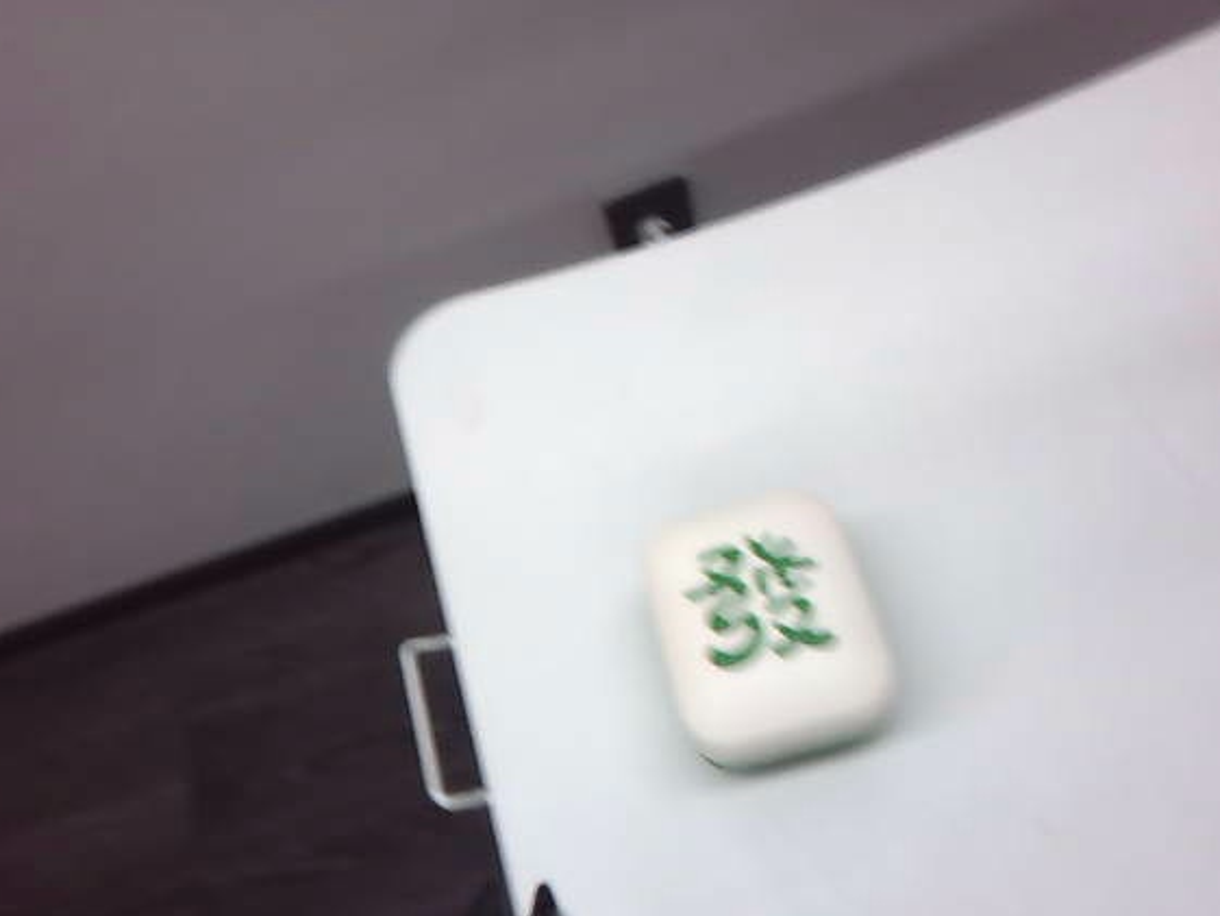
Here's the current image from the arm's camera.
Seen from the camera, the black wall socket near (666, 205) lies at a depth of 100.6 cm.
